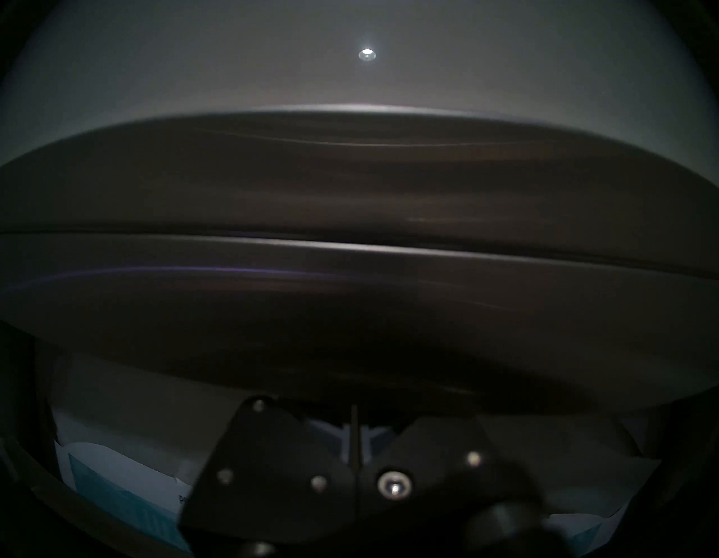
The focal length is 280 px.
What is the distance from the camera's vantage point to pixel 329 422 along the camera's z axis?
0.075m

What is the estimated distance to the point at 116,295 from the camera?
65 millimetres

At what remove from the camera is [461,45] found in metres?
0.052

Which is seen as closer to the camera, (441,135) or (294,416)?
(441,135)

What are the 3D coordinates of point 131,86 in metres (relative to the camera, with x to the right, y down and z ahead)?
(-0.062, -0.053, 0.060)

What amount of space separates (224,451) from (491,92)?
0.101 m

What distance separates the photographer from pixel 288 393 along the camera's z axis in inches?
2.85

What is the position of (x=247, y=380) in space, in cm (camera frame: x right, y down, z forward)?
(-3.0, 2.9, 7.3)

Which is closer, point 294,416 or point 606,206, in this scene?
point 606,206

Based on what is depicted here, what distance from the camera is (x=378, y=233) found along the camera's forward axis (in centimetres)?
5.4

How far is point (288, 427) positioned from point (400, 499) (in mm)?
33

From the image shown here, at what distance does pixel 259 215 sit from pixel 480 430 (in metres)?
0.074

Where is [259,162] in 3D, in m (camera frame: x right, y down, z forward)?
(-0.019, -0.023, 0.054)

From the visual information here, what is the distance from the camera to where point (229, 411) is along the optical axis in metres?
0.080

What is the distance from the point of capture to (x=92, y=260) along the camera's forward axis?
0.062 metres

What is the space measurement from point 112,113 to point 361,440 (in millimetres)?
113

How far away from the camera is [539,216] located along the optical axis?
5.1cm

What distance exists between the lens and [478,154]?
5.0cm

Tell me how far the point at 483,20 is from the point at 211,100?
0.217ft

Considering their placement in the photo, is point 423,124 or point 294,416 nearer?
point 423,124

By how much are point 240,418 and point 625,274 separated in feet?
0.330
